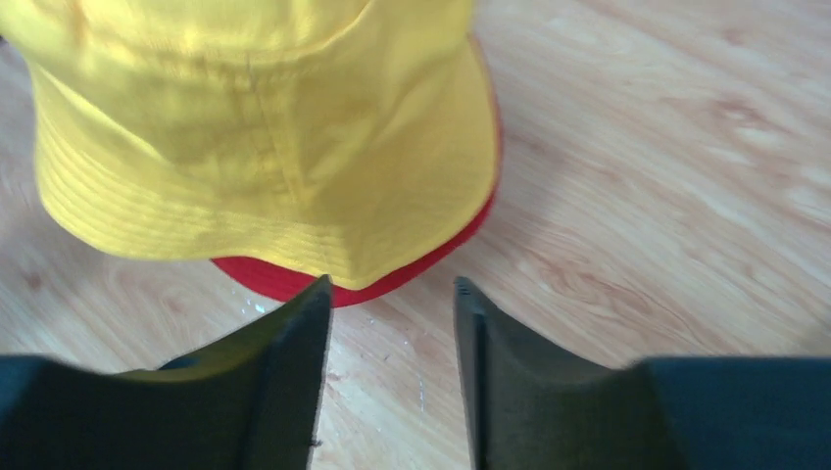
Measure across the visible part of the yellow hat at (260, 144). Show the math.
True span ≈ 19.8 cm
Endpoints: (36, 144), (497, 144)
Span in the image = 497 - 36 = 461 px
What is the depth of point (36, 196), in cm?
36.7
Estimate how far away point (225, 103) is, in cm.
10.8
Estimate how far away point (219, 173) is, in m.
0.132
